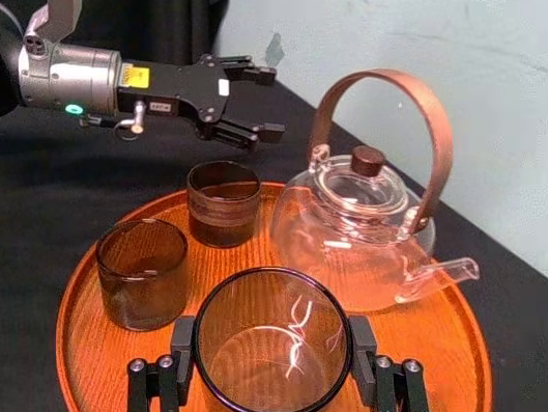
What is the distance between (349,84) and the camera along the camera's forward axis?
0.33m

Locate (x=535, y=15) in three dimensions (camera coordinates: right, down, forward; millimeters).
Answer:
(247, -181, 395)

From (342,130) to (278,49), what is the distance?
26.2 cm

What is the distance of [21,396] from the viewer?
10.21 inches

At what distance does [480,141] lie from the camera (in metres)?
0.47

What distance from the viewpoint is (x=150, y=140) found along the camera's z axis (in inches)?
22.04

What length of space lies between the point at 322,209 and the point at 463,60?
0.910 ft

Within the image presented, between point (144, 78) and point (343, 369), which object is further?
point (144, 78)

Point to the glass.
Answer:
(271,338)

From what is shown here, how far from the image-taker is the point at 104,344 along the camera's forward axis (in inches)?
11.52

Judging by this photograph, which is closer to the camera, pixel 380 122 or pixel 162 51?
pixel 380 122

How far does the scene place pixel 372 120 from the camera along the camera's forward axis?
0.62 meters

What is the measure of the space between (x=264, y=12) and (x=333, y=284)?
0.68 metres

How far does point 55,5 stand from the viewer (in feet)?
0.94

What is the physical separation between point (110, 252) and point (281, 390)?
0.612 feet

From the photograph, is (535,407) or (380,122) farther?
(380,122)

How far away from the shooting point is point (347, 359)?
169 millimetres

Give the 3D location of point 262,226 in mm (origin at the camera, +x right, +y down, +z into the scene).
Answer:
(-12, 22, 432)
